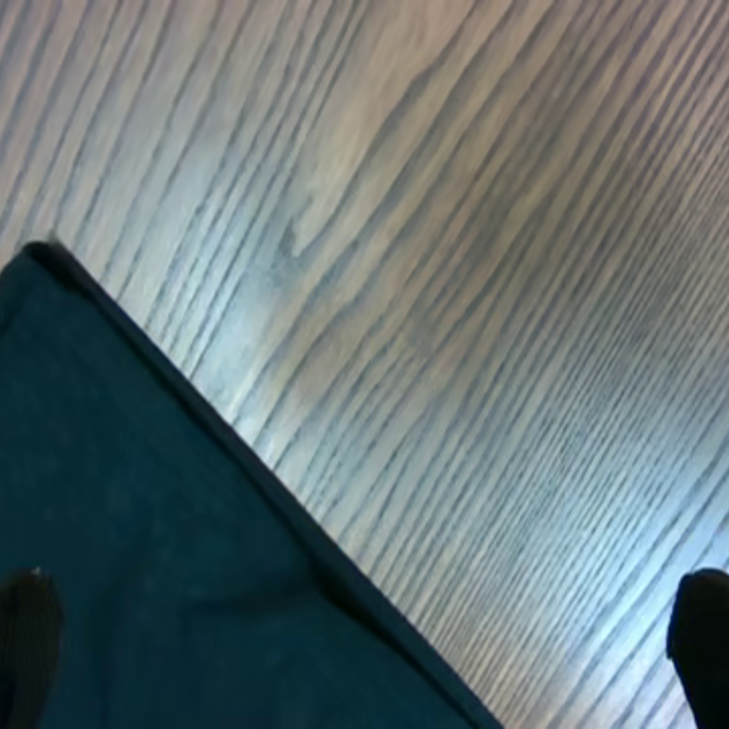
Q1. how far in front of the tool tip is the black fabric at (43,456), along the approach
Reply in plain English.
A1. Ignoring sideways offset, the black fabric at (43,456) is ahead of the fingertips along the tool axis by 0.124 meters.

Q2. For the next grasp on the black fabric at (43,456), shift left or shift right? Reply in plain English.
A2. Measured against the claw, the black fabric at (43,456) lies left.

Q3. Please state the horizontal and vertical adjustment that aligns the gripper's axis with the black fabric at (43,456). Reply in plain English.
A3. In the tool frame, pointing the fingers straight at the black fabric at (43,456) calls for a shift of 0.114 meters left and 0.055 meters down.

